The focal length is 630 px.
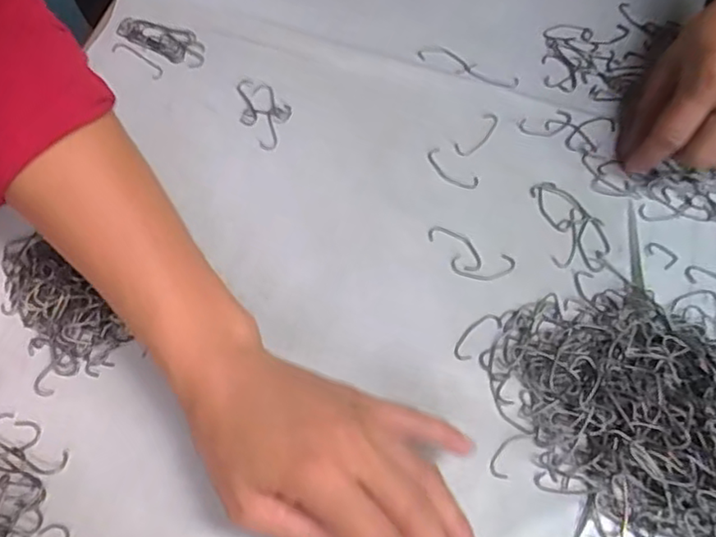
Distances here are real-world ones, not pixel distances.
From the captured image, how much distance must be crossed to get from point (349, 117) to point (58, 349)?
0.789 ft

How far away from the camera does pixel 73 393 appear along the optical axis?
338 millimetres

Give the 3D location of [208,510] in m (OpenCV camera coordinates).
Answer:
(-0.075, 0.121, 0.314)

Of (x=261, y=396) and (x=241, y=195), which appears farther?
(x=241, y=195)

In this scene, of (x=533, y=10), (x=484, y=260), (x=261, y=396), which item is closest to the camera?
(x=261, y=396)

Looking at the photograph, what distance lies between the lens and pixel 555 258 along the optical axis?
402mm

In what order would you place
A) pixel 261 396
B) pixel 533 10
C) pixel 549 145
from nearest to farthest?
1. pixel 261 396
2. pixel 549 145
3. pixel 533 10

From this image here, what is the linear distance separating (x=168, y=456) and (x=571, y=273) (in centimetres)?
25.8

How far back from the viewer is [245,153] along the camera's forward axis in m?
0.42

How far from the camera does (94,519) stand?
0.31 meters

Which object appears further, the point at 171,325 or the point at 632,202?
the point at 632,202

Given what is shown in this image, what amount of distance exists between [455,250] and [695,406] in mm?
156

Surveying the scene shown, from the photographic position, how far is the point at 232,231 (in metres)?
0.39

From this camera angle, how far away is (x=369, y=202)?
41.4 centimetres

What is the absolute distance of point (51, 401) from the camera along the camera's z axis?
13.18 inches

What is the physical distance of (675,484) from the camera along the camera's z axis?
0.33 m

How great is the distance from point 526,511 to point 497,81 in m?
0.30

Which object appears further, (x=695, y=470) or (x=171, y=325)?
(x=695, y=470)

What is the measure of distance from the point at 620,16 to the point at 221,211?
1.161 ft

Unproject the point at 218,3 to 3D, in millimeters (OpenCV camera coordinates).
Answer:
(-107, -201, 476)

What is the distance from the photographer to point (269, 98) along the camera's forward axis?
439 millimetres

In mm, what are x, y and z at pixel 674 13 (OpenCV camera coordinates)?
(247, -199, 501)

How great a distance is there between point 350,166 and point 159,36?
17.5 cm
